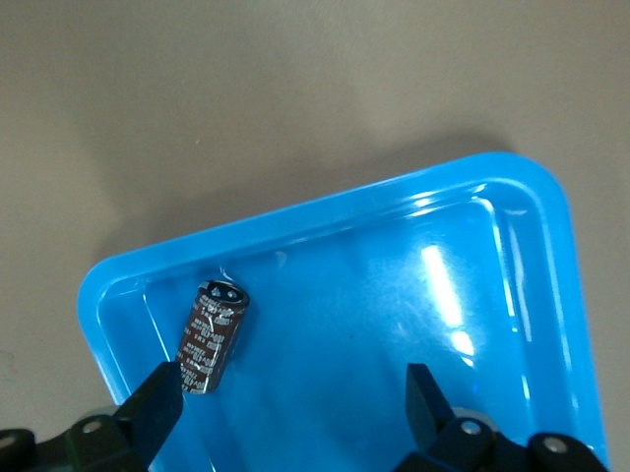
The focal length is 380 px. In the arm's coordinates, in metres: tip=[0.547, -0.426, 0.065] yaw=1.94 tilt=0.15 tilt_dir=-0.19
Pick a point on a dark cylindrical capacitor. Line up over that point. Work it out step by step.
Dark cylindrical capacitor: at (220, 307)
Spot straight below the gripper: (310, 318)
Gap right in the image ≈ -0.046 m
Gap up in the image ≈ 0.017 m
Image right, in the arm's axes = (cos(yaw), sin(yaw)) = (cos(1.94), sin(1.94)) = (-0.361, 0.933)
Image up, in the arm's axes = (-sin(yaw), cos(yaw)) = (-0.933, -0.361)
Move = gap right × image right + gap up × image up = -0.046 × (-0.361, 0.933) + 0.017 × (-0.933, -0.361) = (0.001, -0.049) m
Goal = tip + move = (0.547, -0.426) + (0.001, -0.049) = (0.548, -0.475) m
Distance to move = √(0.001² + (-0.049)²) = 0.049 m
Lined up before moving (within 0.02 m)? 0.049 ≥ 0.02, so no
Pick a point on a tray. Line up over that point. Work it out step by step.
Tray: at (443, 265)
Spot straight below the gripper: (310, 318)
Gap right in the image ≈ 0.077 m
Gap up in the image ≈ 0.033 m
Image right, in the arm's axes = (cos(yaw), sin(yaw)) = (cos(1.94), sin(1.94)) = (-0.361, 0.933)
Image up, in the arm's axes = (-sin(yaw), cos(yaw)) = (-0.933, -0.361)
Move = gap right × image right + gap up × image up = 0.077 × (-0.361, 0.933) + 0.033 × (-0.933, -0.361) = (-0.059, 0.060) m
Goal = tip + move = (0.547, -0.426) + (-0.059, 0.060) = (0.488, -0.366) m
Distance to move = √((-0.059)² + 0.060²) = 0.084 m
Lined up before moving (within 0.02 m)? 0.084 ≥ 0.02, so no
